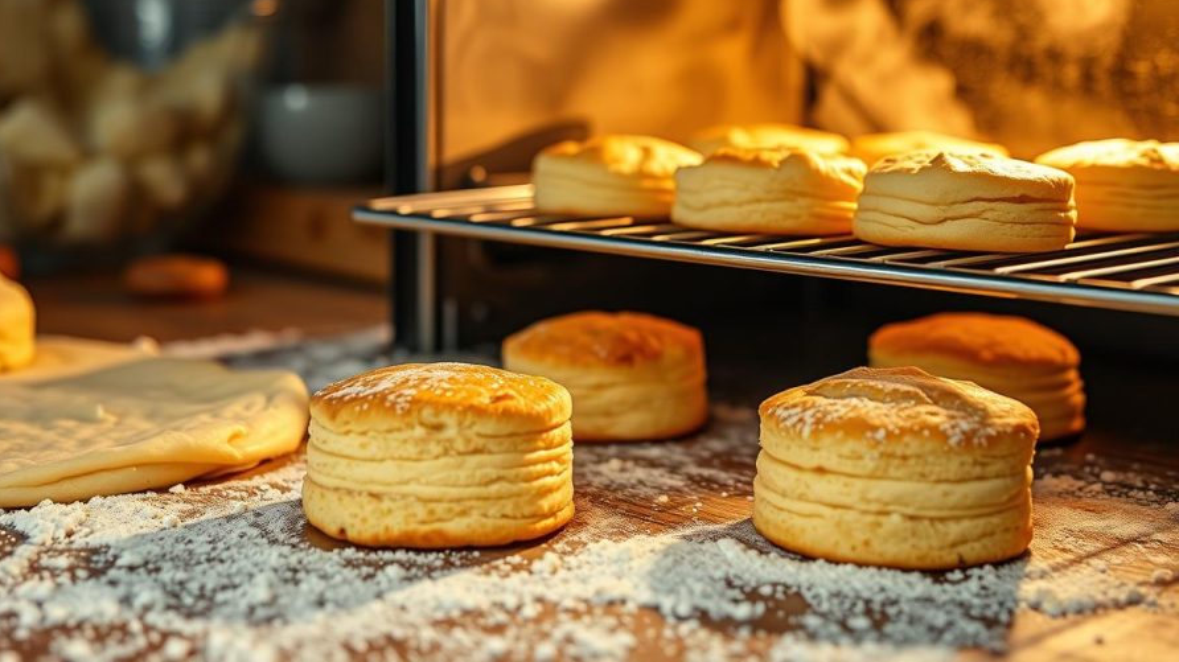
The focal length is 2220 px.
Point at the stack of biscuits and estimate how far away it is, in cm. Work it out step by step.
Location: (439, 457)
Edges: (309, 460), (571, 452)
Size in pixels = √((571 - 309)² + (460 - 452)²) = 262 px
True size ≈ 6.3 cm
Distance = focal length · true size / size in pixels = 2220 · 6.3 / 262 = 53.4 cm
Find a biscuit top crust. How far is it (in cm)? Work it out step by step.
Location: (902, 410)
Edges: (764, 402), (1036, 419)
Size in pixels = √((1036 - 764)² + (419 - 402)²) = 273 px
True size ≈ 6.5 cm
Distance = focal length · true size / size in pixels = 2220 · 6.5 / 273 = 52.9 cm
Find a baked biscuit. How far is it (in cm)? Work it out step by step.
Location: (895, 471)
Edges: (758, 461), (1030, 478)
Size in pixels = √((1030 - 758)² + (478 - 461)²) = 273 px
True size ≈ 6.4 cm
Distance = focal length · true size / size in pixels = 2220 · 6.4 / 273 = 52.0 cm
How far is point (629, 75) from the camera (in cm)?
78.4
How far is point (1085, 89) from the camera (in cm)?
74.3
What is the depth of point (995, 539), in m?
0.517
